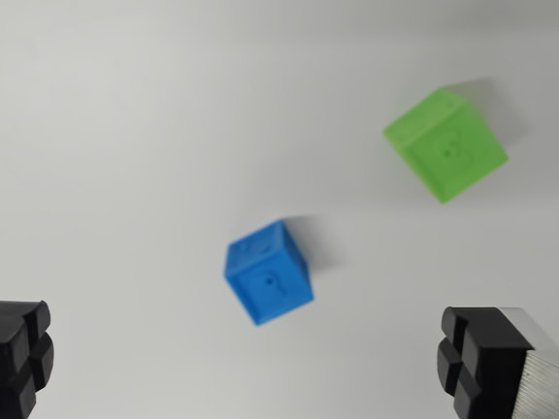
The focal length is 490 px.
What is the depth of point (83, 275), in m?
0.443
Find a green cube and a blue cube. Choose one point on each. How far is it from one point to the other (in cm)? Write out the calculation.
Green cube: pixel (445, 144), depth ≈ 34.1 cm
Blue cube: pixel (268, 272), depth ≈ 38.0 cm
Gap across the image ≈ 15.5 cm
Depth gap = 38.0 - 34.1 = 3.9 cm
Distance = sqrt(gap across the image^2 + depth gap^2) = sqrt(15.5^2 + 3.9^2) = 16.0 cm
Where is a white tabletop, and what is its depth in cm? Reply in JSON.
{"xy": [132, 99], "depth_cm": 38.7}
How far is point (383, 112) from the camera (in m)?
0.385
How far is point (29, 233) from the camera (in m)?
0.429
